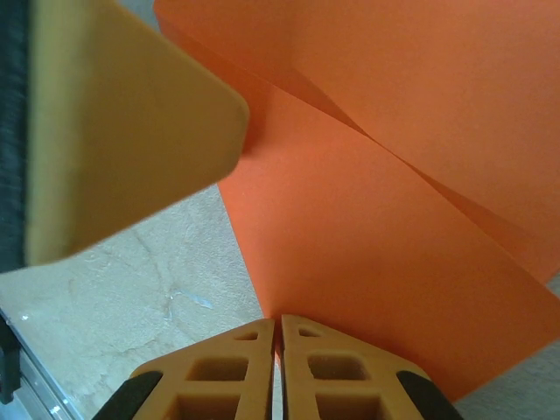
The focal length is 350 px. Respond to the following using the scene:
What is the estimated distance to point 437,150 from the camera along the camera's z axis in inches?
2.43

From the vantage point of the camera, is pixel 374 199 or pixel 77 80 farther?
pixel 374 199

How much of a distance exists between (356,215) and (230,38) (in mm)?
51

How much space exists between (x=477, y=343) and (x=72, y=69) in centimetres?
7.6

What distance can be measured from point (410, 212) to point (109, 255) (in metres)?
0.121

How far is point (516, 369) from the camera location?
0.064m

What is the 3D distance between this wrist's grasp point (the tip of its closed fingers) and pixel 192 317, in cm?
3.8

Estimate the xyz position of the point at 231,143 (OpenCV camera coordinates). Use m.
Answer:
(-0.009, -0.012, 0.066)

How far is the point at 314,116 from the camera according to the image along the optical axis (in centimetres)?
7.3

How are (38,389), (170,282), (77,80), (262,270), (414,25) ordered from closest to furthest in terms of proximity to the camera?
(77,80) → (414,25) → (262,270) → (170,282) → (38,389)

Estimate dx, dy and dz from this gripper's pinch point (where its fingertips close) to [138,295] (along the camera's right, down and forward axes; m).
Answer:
(-0.055, 0.000, 0.040)

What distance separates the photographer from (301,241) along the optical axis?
8.1 cm

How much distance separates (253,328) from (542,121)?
70 millimetres

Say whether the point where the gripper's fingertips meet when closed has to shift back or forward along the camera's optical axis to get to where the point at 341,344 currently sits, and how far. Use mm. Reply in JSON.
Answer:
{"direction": "back", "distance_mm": 20}

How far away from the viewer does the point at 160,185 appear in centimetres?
5.4

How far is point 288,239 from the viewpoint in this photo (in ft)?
0.272

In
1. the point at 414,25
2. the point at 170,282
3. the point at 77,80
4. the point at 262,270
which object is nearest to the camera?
the point at 77,80

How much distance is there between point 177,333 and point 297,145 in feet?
0.285

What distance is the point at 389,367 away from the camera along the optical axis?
0.065m

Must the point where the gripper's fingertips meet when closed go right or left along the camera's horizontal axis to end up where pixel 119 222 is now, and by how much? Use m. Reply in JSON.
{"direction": "left", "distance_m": 0.024}

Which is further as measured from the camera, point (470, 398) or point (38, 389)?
point (38, 389)

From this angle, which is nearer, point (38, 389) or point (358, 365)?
point (358, 365)

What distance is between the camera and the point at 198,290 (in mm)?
112

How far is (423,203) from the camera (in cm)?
6.4

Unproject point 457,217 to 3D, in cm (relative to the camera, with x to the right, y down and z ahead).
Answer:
(3.2, 0.2, 6.2)

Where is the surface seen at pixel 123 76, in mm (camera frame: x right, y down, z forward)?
(-19, -16, 41)

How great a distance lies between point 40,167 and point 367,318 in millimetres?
66
